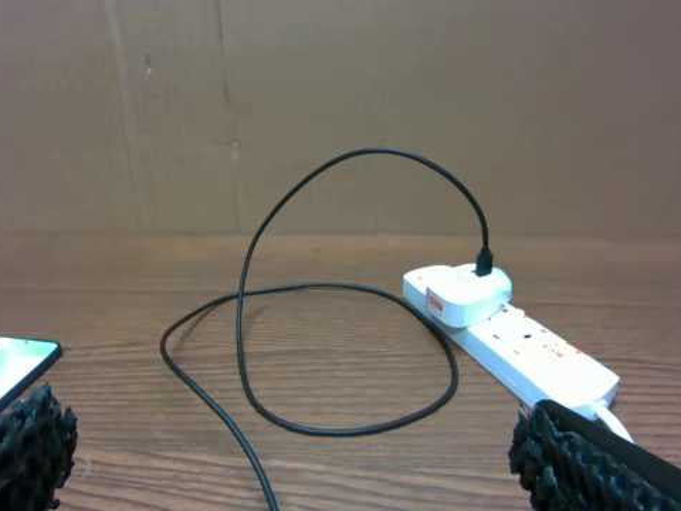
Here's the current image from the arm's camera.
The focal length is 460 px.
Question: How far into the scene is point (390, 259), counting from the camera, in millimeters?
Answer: 567mm

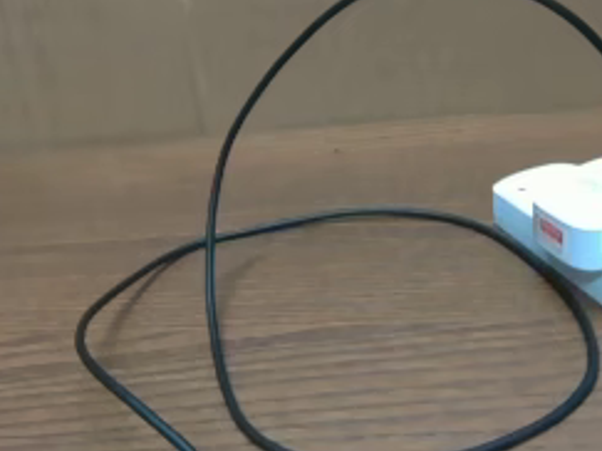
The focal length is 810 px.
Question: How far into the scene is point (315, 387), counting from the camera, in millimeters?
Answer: 379mm

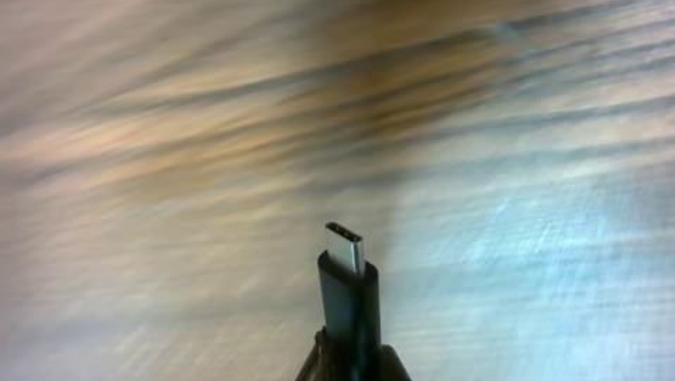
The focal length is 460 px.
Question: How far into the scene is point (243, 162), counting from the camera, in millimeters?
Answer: 134mm

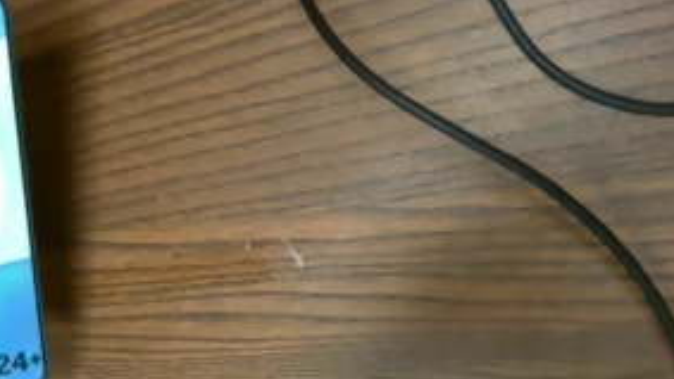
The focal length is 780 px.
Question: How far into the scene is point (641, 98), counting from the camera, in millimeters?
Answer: 292mm

